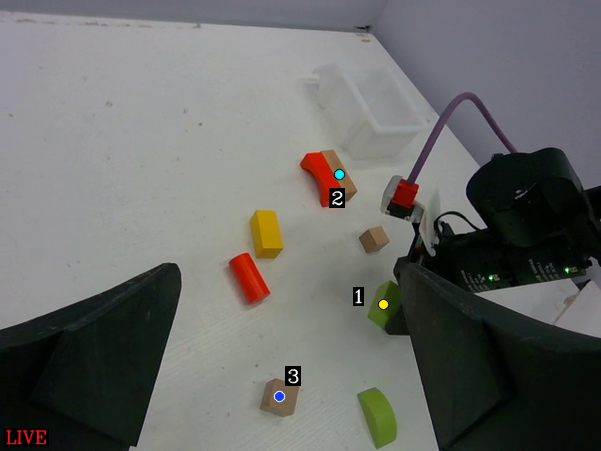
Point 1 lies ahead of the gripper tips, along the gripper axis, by 14.4 centimetres.
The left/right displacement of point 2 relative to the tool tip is 5.8 centimetres to the right.
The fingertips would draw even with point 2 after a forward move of 32.8 centimetres.
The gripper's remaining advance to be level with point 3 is 2.6 centimetres.
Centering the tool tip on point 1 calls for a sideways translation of 10.2 centimetres to the right.
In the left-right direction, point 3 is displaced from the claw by 1.5 centimetres to the left.
